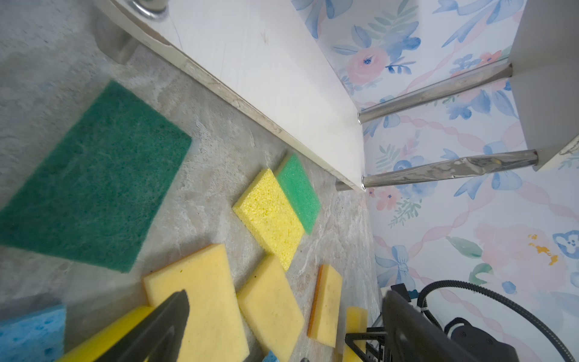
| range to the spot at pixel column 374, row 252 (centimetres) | 78.1 |
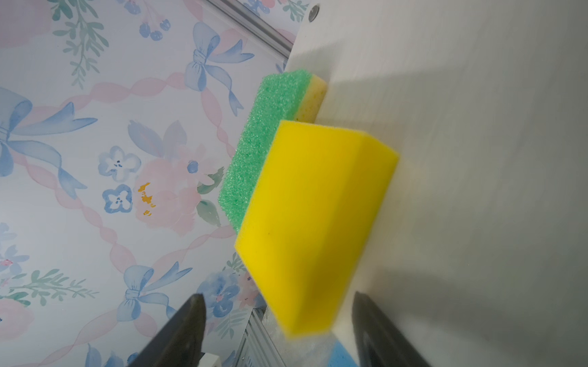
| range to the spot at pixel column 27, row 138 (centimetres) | 37.5 |
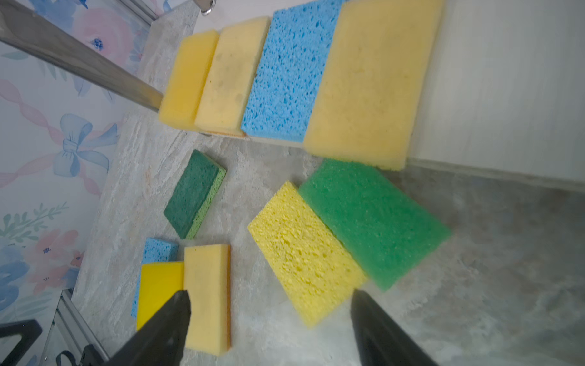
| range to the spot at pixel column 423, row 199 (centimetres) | 20.8 |
